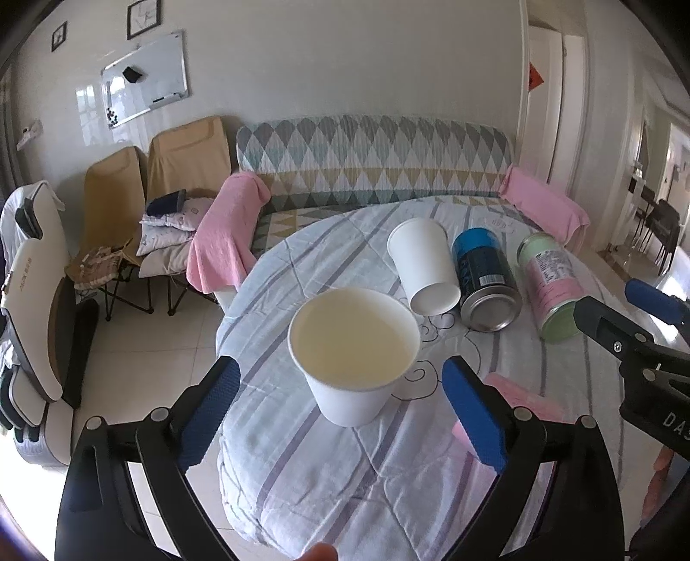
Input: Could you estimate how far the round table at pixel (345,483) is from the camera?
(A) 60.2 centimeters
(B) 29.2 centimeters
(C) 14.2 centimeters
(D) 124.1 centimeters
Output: C
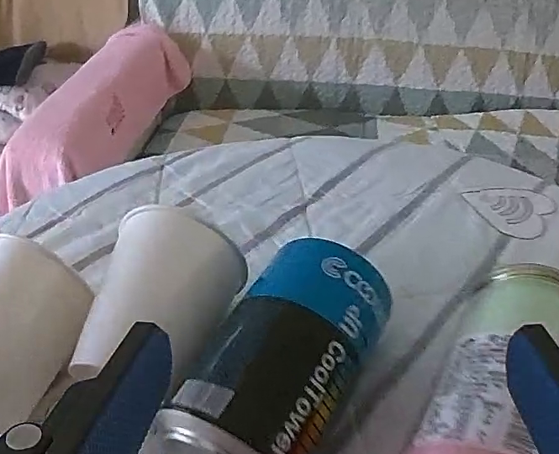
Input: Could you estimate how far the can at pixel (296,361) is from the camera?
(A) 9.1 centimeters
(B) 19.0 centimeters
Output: B
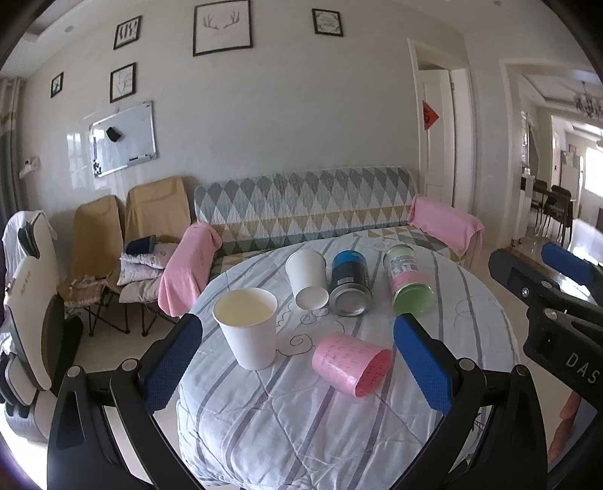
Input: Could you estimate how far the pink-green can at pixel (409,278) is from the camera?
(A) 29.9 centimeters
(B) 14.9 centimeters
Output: A
